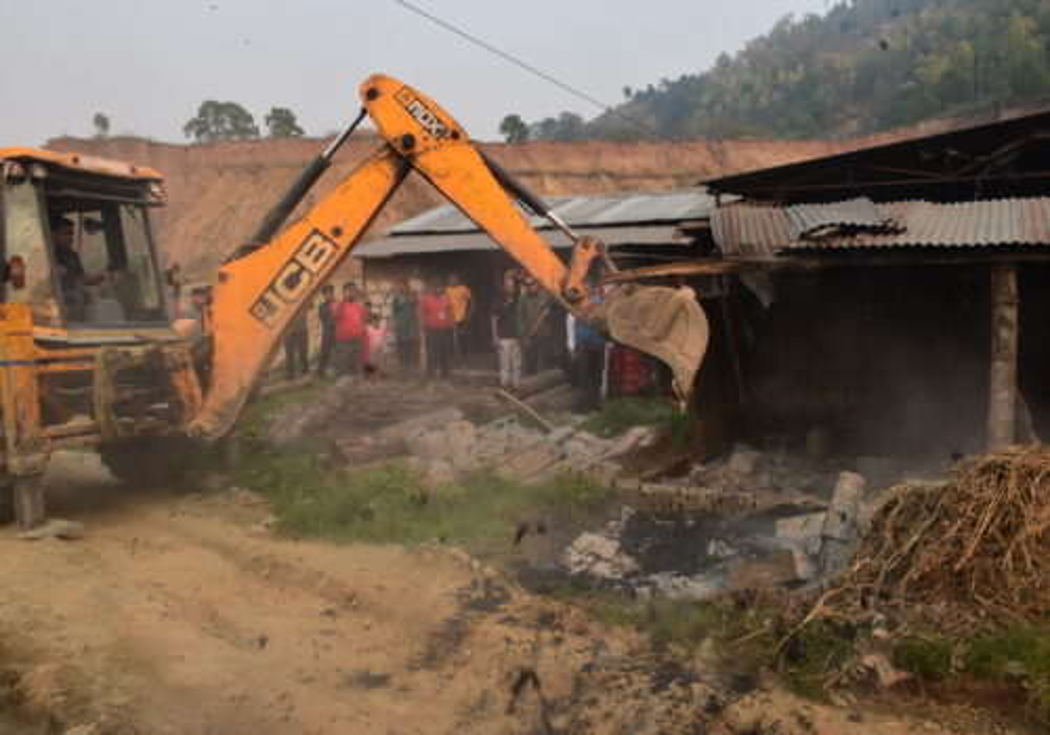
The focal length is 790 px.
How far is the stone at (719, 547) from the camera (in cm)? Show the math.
Opposite edges: (706, 547), (737, 550)
Real size ~ 26.1 cm
Size in the image = sqrt((737 - 706)**2 + (550 - 547)**2) = 31 px
Distance = focal length * real size / size in the image = 790 * 26.1 / 31 = 665.1 cm
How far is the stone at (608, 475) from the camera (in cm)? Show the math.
Opposite edges: (590, 474), (624, 474)
Real size ~ 34.2 cm
Size in the image = 624 - 590 = 34 px
Distance = focal length * real size / size in the image = 790 * 34.2 / 34 = 794.6 cm
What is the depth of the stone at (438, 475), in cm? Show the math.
Opposite edges: (422, 473), (457, 473)
Real size ~ 35.0 cm
Size in the image = 457 - 422 = 35 px
Distance = focal length * real size / size in the image = 790 * 35.0 / 35 = 790.0 cm
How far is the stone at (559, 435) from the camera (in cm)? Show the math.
Opposite edges: (548, 440), (573, 428)
Real size ~ 33.1 cm
Size in the image = sqrt((573 - 548)**2 + (440 - 428)**2) = 28 px
Distance = focal length * real size / size in the image = 790 * 33.1 / 28 = 933.9 cm
